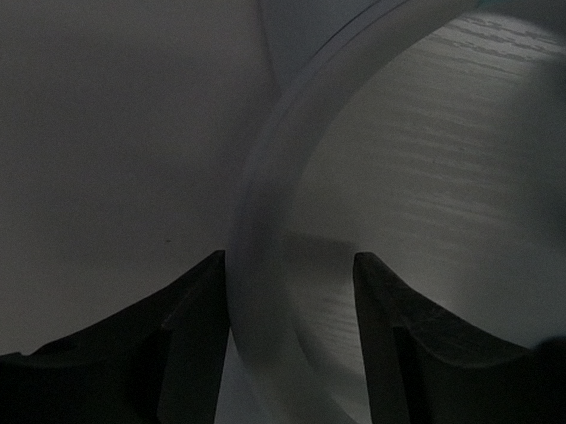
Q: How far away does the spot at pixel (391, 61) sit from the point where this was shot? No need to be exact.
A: About 0.13 m.
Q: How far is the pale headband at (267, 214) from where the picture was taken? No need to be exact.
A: About 0.14 m.
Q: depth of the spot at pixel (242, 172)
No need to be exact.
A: About 0.15 m.
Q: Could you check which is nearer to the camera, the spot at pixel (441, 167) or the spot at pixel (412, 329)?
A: The spot at pixel (412, 329).
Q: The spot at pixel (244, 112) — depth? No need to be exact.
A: About 0.14 m.
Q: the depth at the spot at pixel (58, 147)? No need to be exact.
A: About 0.15 m.
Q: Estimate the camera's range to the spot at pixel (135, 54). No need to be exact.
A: About 0.14 m.
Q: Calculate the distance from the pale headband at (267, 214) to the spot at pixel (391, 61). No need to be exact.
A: About 0.06 m.
